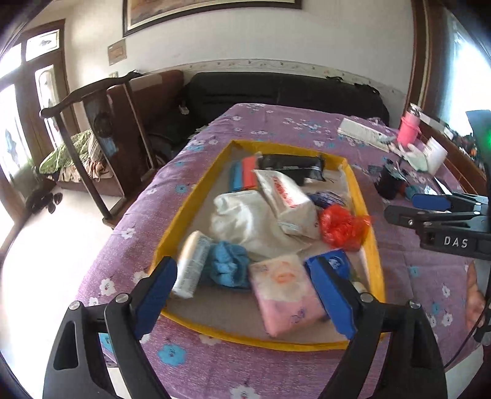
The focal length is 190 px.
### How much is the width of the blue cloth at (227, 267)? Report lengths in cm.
Around 4 cm, I'd say.

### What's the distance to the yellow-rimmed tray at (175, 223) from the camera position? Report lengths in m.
Looks like 0.20 m.

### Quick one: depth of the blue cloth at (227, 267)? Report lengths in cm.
Somewhere near 16 cm.

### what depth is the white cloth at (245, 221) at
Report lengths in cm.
Estimated at 21 cm.

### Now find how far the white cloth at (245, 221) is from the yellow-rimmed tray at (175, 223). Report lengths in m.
Around 0.08 m, point to point.

